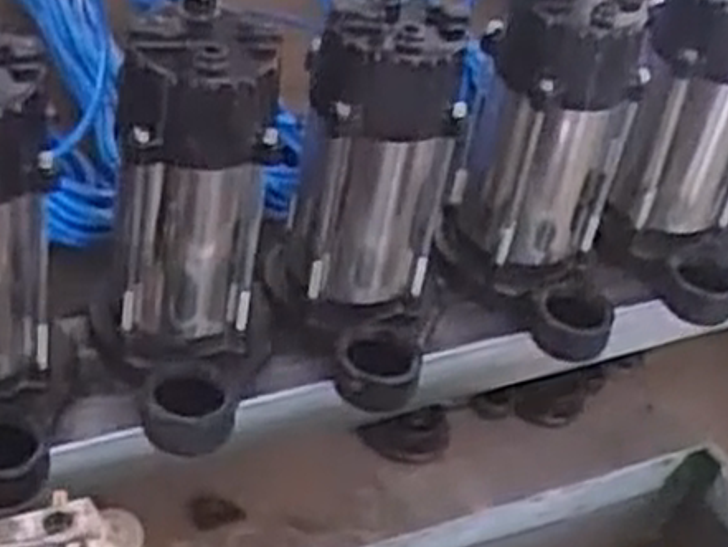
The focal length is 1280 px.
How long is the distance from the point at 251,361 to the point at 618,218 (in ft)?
1.06

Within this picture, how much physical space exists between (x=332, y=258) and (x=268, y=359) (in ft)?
0.27

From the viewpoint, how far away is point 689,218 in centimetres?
97.8

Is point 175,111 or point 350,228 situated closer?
point 175,111

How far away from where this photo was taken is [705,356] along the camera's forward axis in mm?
2038

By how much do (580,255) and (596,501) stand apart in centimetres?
18.2

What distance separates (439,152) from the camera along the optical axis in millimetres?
803

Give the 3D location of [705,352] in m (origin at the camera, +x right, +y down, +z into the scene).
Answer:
(0.540, 0.125, 2.044)

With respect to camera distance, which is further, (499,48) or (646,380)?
(646,380)

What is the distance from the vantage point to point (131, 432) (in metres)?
0.80

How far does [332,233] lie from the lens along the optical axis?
2.808 feet

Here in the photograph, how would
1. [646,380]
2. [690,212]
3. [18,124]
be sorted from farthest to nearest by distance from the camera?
1. [646,380]
2. [690,212]
3. [18,124]

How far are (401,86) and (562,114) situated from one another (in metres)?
0.14

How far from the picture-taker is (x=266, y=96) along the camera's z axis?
72.2cm

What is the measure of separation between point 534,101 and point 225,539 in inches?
13.39

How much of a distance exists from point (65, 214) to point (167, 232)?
0.11m

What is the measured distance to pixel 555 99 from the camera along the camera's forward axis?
0.82 meters

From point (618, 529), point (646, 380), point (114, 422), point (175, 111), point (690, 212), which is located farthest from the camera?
point (646, 380)

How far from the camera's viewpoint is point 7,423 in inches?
29.31

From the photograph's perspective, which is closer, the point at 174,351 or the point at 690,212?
the point at 174,351

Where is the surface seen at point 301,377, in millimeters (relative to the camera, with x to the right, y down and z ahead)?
(-42, 69, 851)

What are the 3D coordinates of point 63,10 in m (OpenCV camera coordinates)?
(-0.264, -0.230, 1.109)

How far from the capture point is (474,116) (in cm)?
89.4
